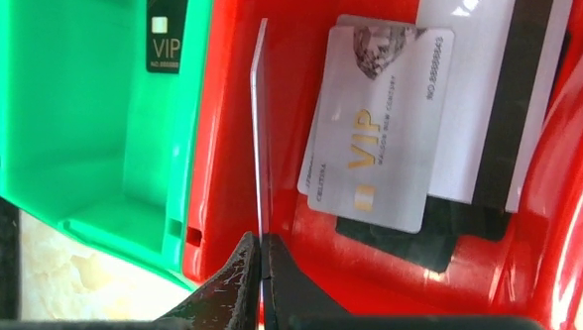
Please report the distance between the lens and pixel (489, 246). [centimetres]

Around 17.8 cm.

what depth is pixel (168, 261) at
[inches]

6.3 in.

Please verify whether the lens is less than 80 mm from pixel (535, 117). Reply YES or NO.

NO

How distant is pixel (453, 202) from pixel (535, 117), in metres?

I'd say 0.045 m.

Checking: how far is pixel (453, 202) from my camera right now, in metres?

0.180 m or so.

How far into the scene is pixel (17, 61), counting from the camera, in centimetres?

I'd estimate 19.5 cm.

